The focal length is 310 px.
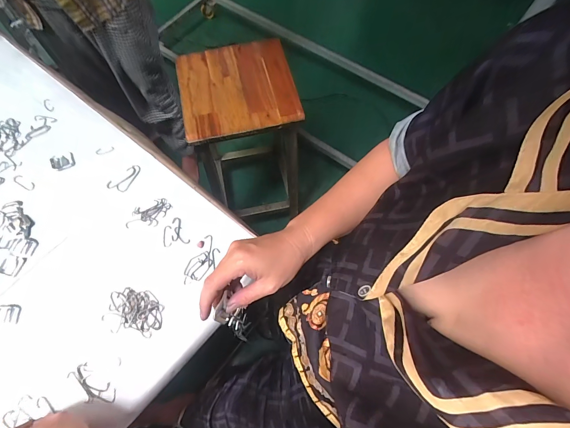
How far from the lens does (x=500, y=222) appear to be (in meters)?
0.19

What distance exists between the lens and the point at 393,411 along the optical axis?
21.9cm

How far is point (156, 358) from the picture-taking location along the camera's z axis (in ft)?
1.28

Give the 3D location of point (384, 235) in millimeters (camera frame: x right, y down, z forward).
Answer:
(92, 20, 292)

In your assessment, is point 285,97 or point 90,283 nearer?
point 90,283

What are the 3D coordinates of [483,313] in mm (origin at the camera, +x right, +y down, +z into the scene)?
(135, 68, 217)

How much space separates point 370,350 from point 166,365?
0.27 meters

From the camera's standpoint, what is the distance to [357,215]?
36.6 cm

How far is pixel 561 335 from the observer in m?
0.17

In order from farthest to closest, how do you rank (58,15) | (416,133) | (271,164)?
(271,164)
(58,15)
(416,133)

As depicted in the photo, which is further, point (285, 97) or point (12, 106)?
point (285, 97)

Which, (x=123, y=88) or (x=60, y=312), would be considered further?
(x=123, y=88)

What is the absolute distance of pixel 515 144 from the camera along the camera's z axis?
0.20m

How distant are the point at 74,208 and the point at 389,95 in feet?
4.79

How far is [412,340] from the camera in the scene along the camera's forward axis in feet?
0.72

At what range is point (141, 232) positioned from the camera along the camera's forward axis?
0.46 meters

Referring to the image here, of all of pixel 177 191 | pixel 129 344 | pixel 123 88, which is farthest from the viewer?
pixel 123 88

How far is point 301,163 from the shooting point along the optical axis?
132.0 cm

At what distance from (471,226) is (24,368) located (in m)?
0.53

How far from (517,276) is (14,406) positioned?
0.55 metres

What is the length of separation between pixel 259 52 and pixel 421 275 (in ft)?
2.58

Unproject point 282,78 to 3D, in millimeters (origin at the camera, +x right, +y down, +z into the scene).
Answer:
(-8, -344, 792)

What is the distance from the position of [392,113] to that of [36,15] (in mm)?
1388
